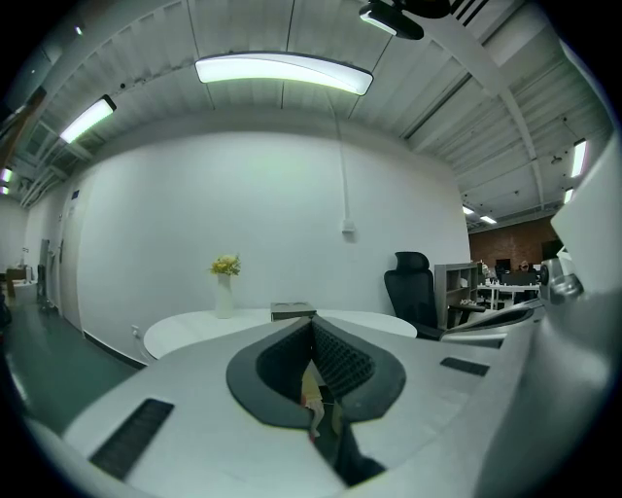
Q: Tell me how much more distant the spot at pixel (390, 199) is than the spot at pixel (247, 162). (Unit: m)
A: 0.201 m.
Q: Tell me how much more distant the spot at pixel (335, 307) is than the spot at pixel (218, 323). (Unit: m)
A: 0.407 m.
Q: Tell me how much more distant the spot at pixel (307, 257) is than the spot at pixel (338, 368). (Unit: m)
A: 0.946 m.
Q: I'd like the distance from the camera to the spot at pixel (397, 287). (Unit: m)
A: 0.963 m.
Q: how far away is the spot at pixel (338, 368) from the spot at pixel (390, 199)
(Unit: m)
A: 1.465 m.
